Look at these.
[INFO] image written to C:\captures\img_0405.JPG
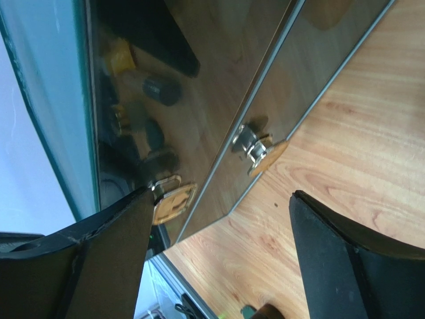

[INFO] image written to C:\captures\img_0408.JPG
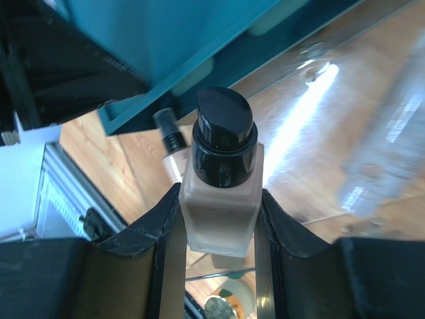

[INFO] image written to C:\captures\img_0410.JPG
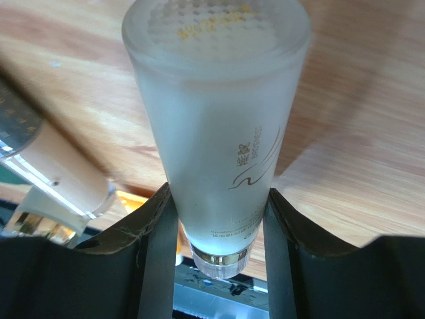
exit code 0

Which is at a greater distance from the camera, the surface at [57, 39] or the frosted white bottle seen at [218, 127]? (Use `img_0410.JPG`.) the surface at [57, 39]
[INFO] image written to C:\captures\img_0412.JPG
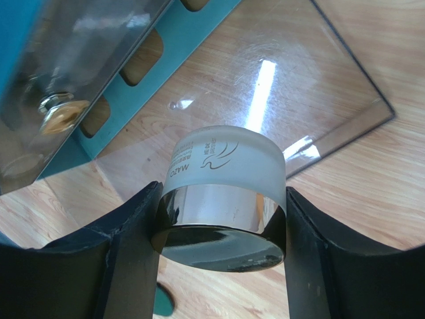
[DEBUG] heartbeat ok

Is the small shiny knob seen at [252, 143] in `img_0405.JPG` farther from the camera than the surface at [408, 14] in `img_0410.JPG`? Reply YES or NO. YES
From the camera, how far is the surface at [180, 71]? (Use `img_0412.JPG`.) 11.4 in
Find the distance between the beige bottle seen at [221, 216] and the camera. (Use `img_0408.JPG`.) 4.6 in
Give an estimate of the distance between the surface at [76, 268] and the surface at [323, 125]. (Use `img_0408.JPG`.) 11.8 in
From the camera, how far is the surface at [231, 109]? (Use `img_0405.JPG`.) 5.7 in
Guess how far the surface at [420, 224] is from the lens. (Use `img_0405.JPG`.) 6.9 in
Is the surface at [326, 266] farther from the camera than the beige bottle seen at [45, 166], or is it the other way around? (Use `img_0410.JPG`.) the beige bottle seen at [45, 166]
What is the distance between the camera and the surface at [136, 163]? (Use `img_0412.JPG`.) 14.2 in
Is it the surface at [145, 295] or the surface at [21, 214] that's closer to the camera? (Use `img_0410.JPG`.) the surface at [145, 295]
